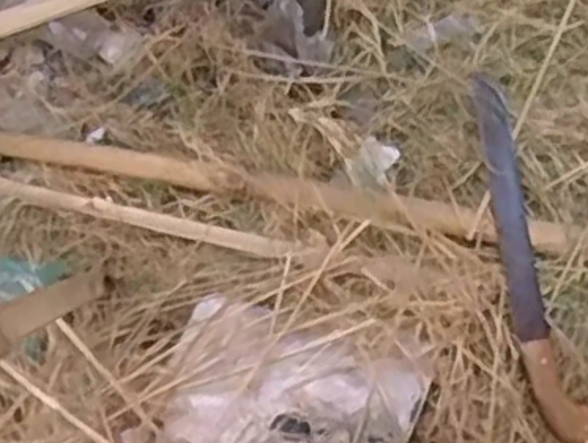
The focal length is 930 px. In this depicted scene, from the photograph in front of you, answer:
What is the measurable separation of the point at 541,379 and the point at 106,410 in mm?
353

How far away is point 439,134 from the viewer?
87.3 cm

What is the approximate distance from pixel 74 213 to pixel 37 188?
0.132 feet

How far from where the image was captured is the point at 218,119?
2.859 feet

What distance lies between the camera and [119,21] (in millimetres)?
965

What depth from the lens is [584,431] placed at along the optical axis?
771 millimetres

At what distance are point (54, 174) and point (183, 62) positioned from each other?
0.172 m

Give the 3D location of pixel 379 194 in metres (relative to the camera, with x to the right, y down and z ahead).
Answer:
(0.073, -0.023, 0.798)

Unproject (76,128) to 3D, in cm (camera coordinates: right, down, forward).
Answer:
(-20.5, -8.9, 89.9)

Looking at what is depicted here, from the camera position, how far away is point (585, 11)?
2.848 feet

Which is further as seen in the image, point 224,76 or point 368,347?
point 224,76

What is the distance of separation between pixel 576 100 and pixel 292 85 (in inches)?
10.53

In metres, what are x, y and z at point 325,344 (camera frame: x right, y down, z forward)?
(0.025, 0.097, 0.750)

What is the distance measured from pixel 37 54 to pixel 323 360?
46.1cm

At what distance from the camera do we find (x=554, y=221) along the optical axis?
83.3 centimetres

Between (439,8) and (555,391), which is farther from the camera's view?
(439,8)

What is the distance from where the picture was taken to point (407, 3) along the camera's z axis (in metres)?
0.879

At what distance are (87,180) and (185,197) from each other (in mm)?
91

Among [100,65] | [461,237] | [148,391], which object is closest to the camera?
[148,391]

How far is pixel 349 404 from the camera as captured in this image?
2.342 feet

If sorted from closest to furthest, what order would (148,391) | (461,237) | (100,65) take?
(148,391) → (461,237) → (100,65)

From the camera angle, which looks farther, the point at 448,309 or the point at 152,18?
the point at 152,18

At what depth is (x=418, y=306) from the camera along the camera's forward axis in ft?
2.503
